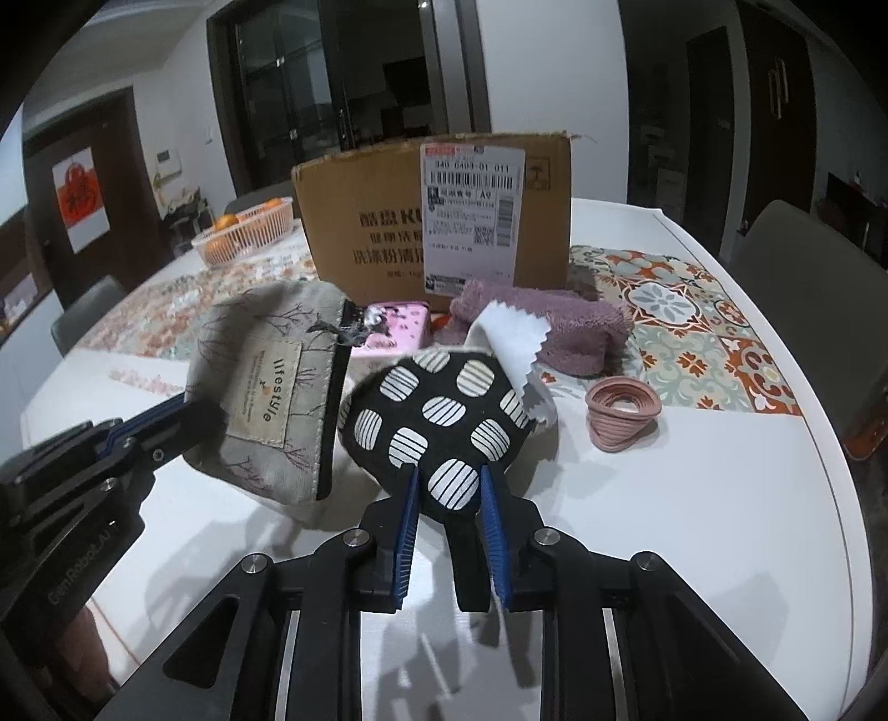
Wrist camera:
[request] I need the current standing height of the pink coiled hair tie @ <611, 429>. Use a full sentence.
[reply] The pink coiled hair tie @ <611, 429> stands 2.2 centimetres high.
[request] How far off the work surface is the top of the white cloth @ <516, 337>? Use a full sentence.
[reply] The top of the white cloth @ <516, 337> is 7.7 centimetres above the work surface.
